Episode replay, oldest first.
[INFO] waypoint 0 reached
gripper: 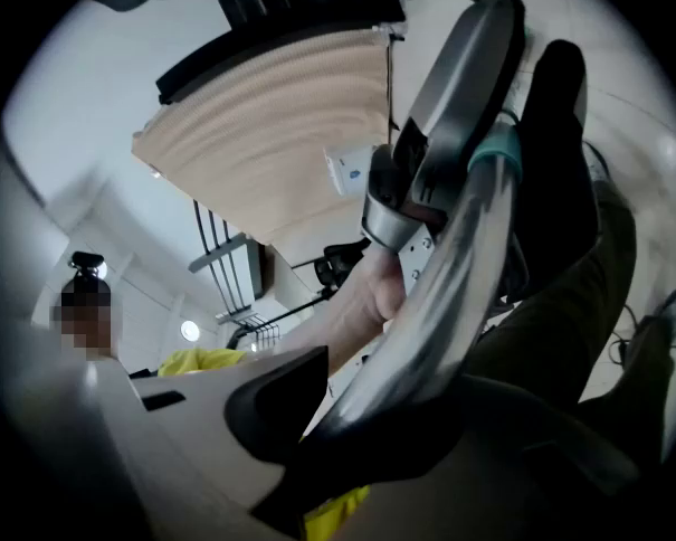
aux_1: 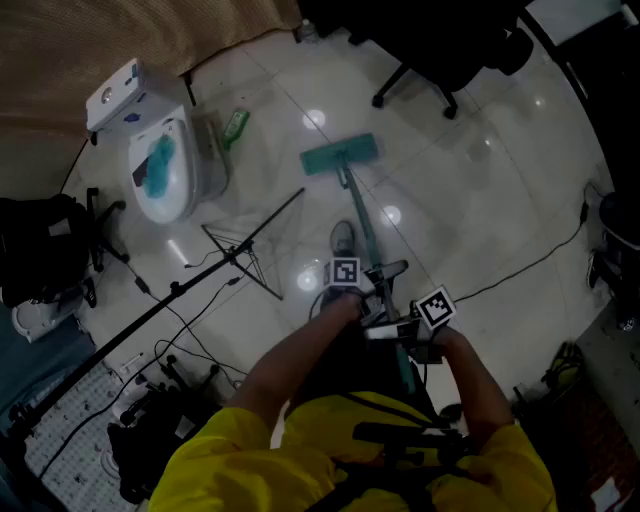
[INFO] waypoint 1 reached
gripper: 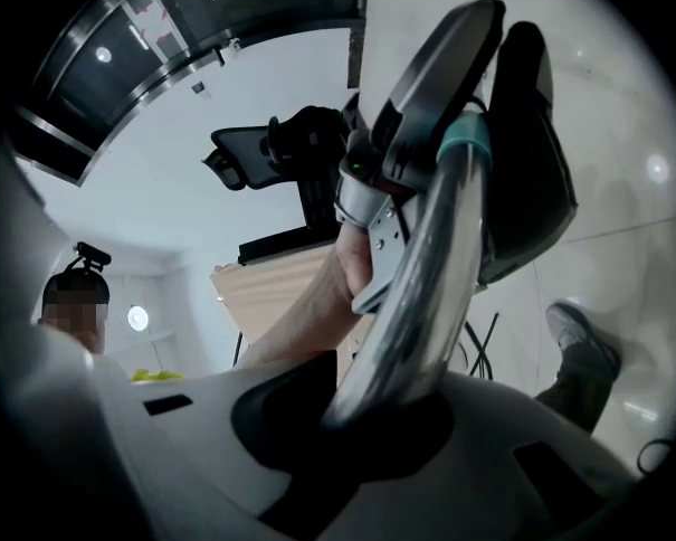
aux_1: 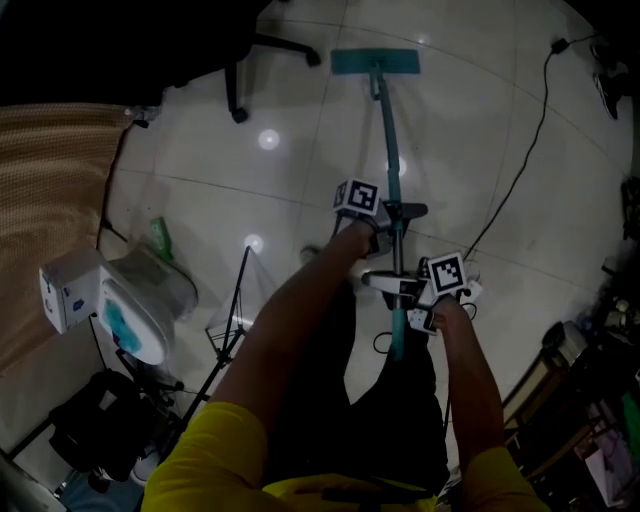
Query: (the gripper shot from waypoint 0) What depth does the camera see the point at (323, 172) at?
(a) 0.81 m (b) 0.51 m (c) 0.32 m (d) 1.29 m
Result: d
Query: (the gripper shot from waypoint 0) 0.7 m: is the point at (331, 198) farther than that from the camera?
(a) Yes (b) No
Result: a
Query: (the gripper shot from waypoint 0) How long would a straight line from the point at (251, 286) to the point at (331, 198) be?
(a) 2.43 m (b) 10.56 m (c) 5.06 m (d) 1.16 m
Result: a
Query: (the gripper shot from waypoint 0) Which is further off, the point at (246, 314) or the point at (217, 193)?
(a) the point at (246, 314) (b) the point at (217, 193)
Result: a
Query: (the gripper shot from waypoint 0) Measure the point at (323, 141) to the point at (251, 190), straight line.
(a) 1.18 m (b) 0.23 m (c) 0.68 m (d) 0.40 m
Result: c
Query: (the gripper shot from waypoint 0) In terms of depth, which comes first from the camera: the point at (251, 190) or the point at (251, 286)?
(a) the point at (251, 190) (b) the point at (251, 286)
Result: a
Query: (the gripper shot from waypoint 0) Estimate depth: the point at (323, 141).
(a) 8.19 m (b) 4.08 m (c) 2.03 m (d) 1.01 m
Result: d
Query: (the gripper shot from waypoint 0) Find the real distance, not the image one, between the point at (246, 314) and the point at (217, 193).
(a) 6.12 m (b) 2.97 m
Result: b
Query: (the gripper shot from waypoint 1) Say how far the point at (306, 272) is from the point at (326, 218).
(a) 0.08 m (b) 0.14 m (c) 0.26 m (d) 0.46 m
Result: d
